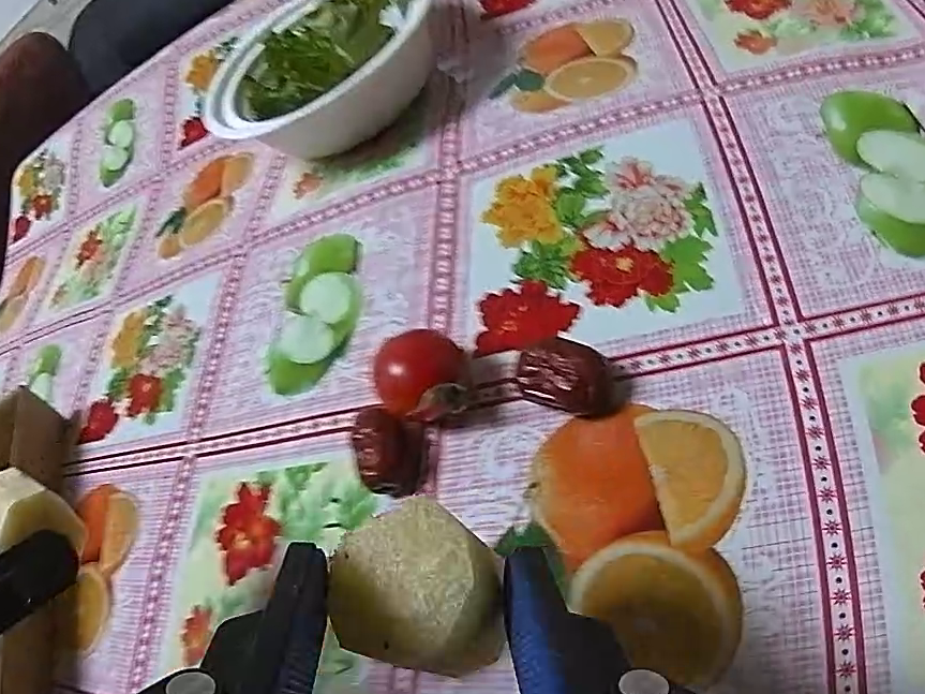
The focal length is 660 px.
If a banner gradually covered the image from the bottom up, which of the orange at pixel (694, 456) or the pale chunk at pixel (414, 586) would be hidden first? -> the pale chunk
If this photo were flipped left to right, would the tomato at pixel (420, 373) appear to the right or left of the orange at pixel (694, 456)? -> right
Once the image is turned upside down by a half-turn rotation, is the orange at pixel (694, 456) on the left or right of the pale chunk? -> left
